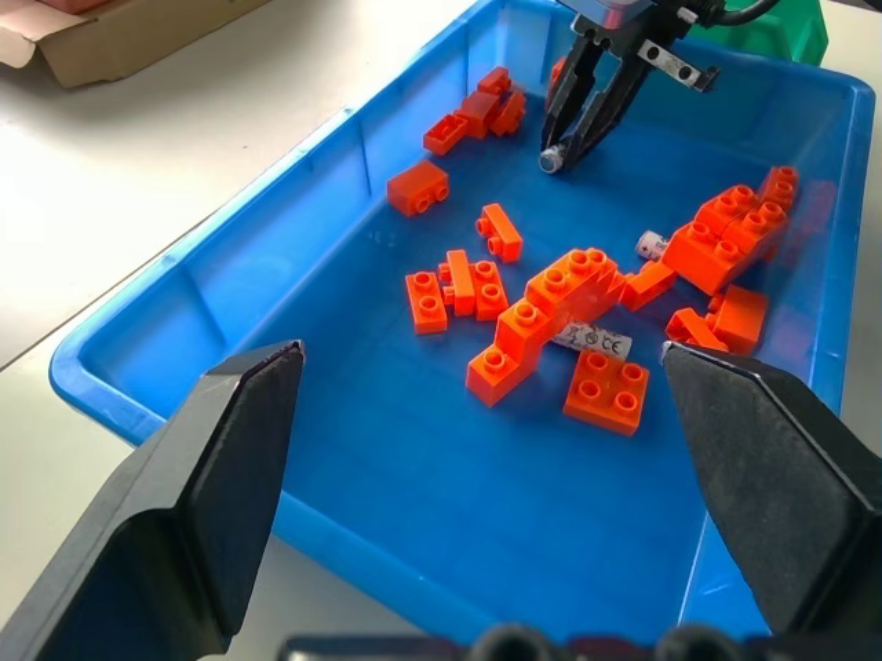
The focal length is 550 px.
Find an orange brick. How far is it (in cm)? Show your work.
Location: (608, 389)
Endpoints: (572, 381), (642, 403)
Apparent span = √((642 - 572)² + (403 - 381)²) = 73 px
True span ≈ 2.9 cm
Distance = focal length × true span / apparent span = 550 × 2.9 / 73 = 21.8 cm
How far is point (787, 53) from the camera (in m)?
0.31
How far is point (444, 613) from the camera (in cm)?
12.8
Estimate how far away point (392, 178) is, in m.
0.30
